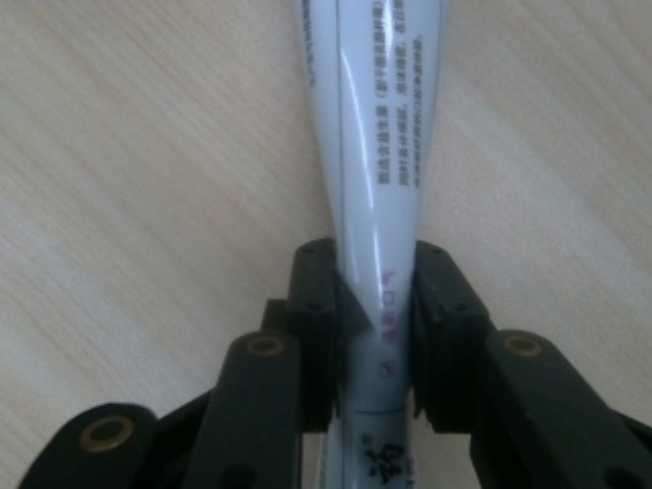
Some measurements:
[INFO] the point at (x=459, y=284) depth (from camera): 81 mm
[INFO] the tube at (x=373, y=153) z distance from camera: 77 mm
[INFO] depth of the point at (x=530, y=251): 120 mm
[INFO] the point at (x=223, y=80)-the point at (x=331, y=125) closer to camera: the point at (x=331, y=125)
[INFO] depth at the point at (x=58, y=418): 128 mm
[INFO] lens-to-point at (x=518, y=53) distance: 117 mm
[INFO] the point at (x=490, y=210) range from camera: 120 mm
